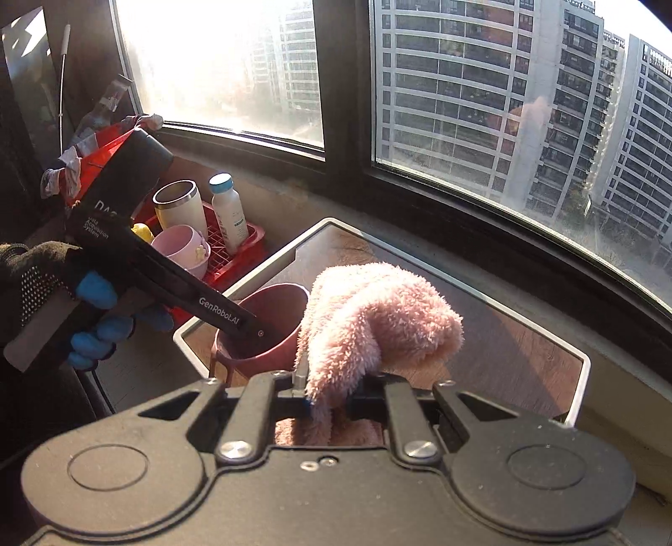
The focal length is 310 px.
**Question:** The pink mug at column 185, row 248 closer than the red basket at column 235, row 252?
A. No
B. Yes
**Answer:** B

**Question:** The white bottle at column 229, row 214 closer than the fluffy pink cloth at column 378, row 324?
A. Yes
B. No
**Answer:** B

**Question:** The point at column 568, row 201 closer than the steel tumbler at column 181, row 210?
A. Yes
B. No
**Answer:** A

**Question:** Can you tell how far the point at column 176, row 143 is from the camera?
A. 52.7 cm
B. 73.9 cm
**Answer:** B

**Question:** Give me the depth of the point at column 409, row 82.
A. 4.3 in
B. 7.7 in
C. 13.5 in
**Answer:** C

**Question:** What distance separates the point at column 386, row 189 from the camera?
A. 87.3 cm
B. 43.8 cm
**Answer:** B

